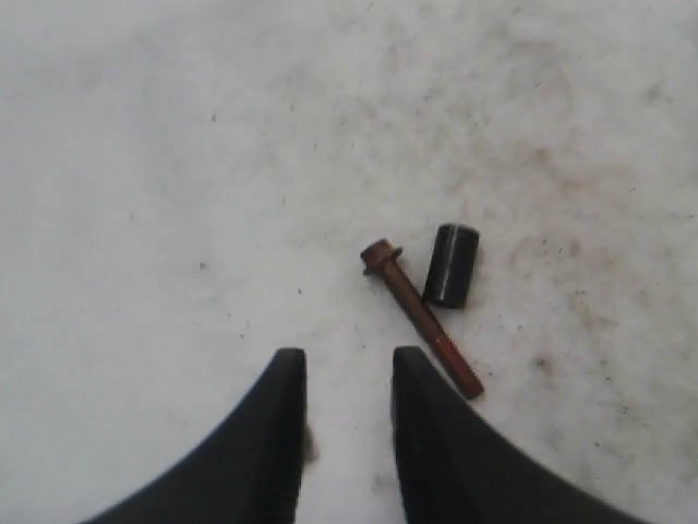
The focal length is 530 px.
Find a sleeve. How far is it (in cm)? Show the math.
Location: (450, 266)
Edges: (442, 307), (461, 225)
Span in pixels = sqrt((461 - 442)^2 + (307 - 225)^2) = 84 px
Real span ≈ 3.5 cm
Distance from the camera = focal length * real span / span in pixels = 530 * 3.5 / 84 = 22.1 cm
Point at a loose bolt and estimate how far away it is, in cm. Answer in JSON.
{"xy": [421, 320], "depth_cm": 22.0}
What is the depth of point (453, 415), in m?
0.087
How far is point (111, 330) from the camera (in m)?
0.243
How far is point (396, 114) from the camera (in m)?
0.260
